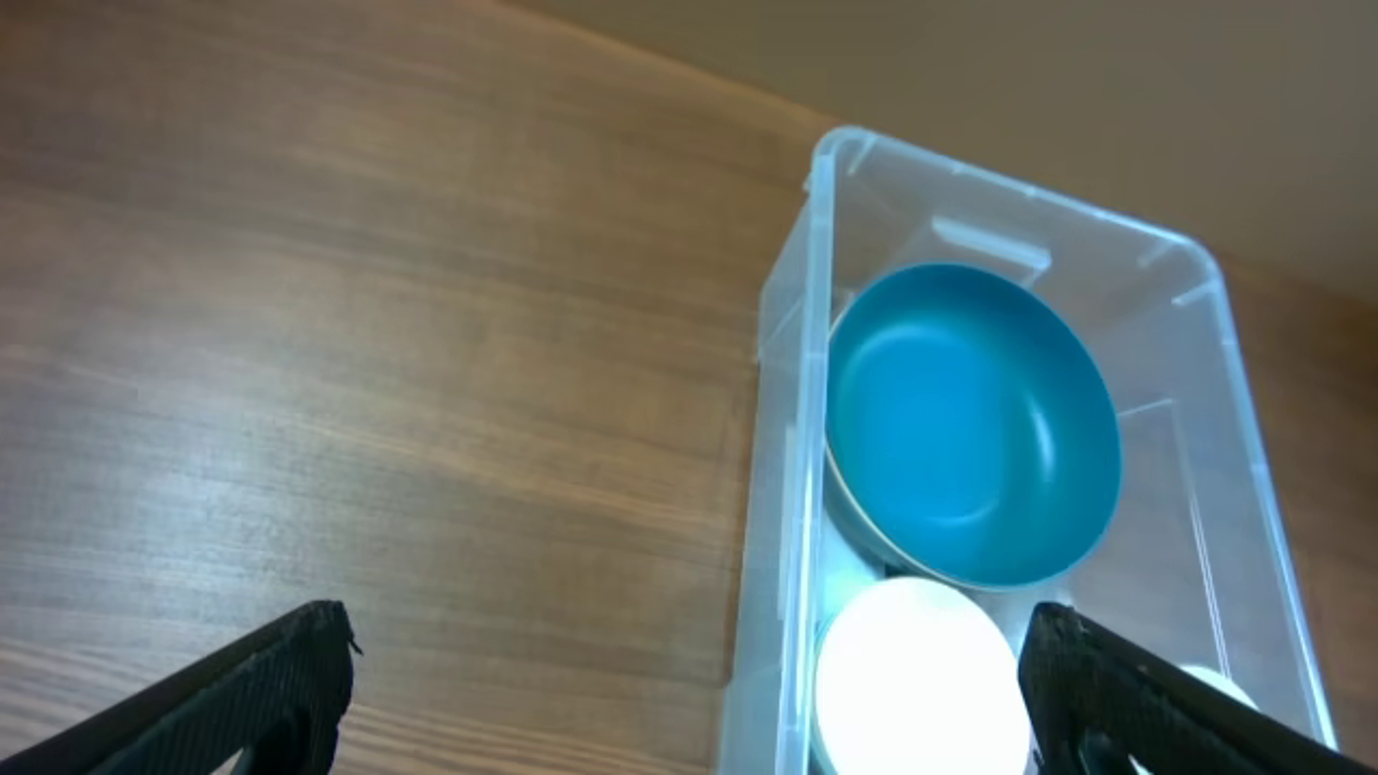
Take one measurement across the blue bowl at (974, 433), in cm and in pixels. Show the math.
Real span ≈ 19.7 cm
Opposite edges: (974, 270), (974, 586)
Apparent span = 586 - 270 = 316 px
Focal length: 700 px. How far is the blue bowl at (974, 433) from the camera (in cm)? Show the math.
Distance from the camera = focal length * real span / apparent span = 700 * 19.7 / 316 = 43.6 cm
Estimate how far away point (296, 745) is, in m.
0.084
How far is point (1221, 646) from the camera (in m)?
0.374
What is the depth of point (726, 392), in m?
0.460
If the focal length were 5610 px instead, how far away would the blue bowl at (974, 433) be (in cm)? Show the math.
Distance from the camera = focal length * real span / apparent span = 5610 * 19.7 / 316 = 349.7 cm
